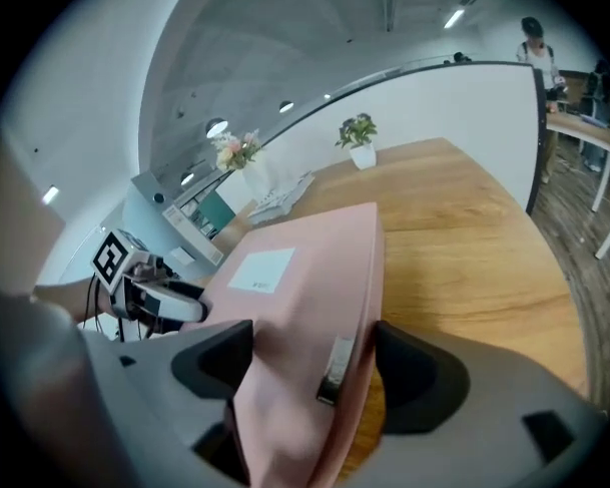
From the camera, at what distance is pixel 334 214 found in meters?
0.136

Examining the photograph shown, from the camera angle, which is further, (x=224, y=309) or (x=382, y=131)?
(x=382, y=131)

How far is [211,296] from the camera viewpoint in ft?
0.474

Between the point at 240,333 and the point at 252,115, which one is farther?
the point at 252,115

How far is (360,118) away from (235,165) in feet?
1.356

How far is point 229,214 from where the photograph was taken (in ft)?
4.053

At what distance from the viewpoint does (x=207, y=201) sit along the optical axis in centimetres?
125.0

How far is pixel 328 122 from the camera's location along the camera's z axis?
0.473m

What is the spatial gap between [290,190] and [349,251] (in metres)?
0.387

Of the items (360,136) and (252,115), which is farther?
(252,115)

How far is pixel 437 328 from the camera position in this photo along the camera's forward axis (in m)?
0.086

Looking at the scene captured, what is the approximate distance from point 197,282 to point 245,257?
0.376 metres

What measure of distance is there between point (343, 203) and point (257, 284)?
252mm

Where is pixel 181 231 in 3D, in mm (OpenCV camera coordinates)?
(-299, -30, 311)

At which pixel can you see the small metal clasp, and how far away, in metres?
(337, 365), 0.059 metres

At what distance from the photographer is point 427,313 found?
9.9cm

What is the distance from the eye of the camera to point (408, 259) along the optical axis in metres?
0.145

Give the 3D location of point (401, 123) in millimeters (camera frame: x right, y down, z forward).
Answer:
(318, -410, 372)
